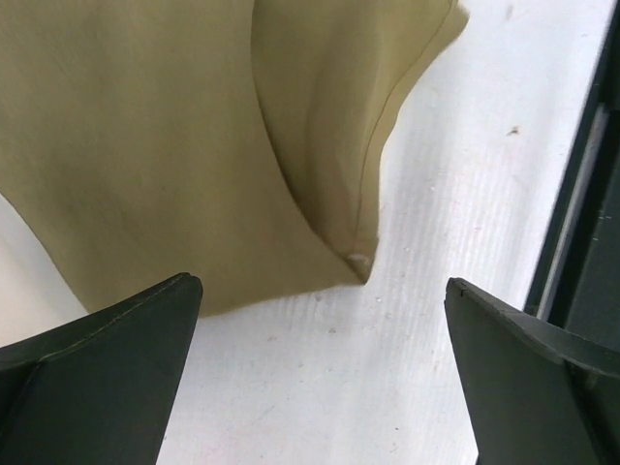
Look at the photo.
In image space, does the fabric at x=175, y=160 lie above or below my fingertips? Above.
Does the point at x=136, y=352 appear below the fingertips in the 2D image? Yes.
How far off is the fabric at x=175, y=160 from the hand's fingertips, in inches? 2.7 inches.
